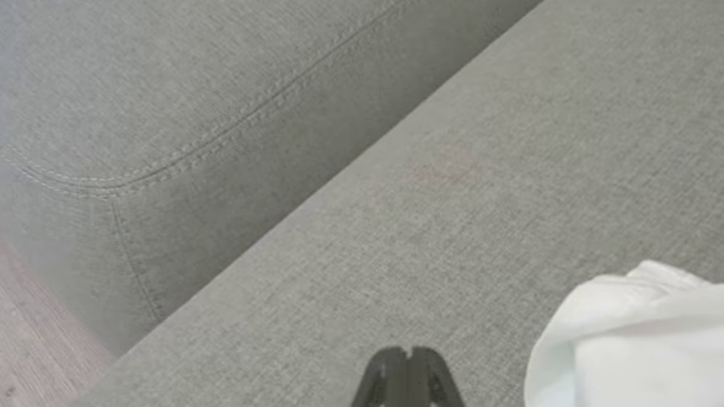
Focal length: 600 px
From the camera, the spot at pixel <601, 162> is more distant than the spot at pixel <697, 402> by 8.7 cm.
The spot at pixel <290, 124> and the spot at pixel <414, 218> differ in depth, and the closer of them is the spot at pixel <414, 218>.
Between the spot at pixel <472, 219> and the spot at pixel <401, 79>, the one closer to the camera is the spot at pixel <472, 219>.
From the lens, the spot at pixel <325, 342> is about 18.5 cm away.
The straight-line distance between the spot at pixel <697, 402> and the spot at pixel <472, 219> is 10.0 cm.
